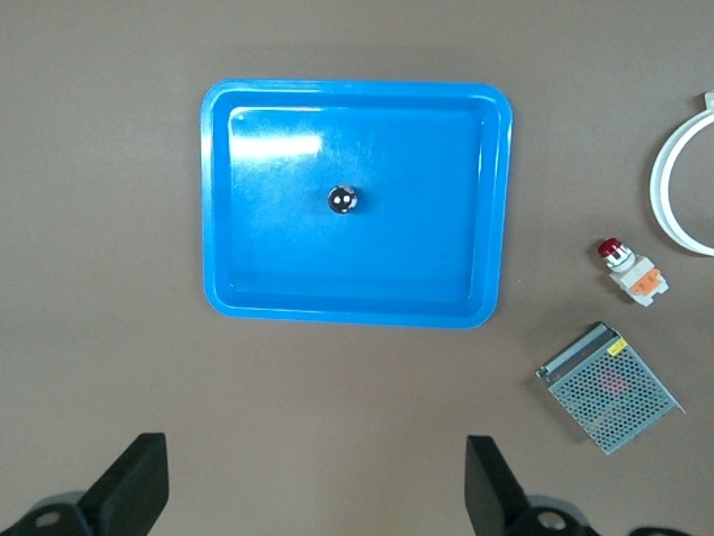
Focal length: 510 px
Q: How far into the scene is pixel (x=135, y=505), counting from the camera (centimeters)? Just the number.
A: 12.7
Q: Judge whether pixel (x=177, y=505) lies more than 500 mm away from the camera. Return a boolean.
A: true
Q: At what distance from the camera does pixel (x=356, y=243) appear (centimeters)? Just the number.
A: 58.9
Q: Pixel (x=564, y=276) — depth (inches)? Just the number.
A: 23.1
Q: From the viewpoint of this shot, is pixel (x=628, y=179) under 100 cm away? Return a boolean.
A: true
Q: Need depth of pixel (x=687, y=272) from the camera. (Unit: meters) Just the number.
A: 0.579
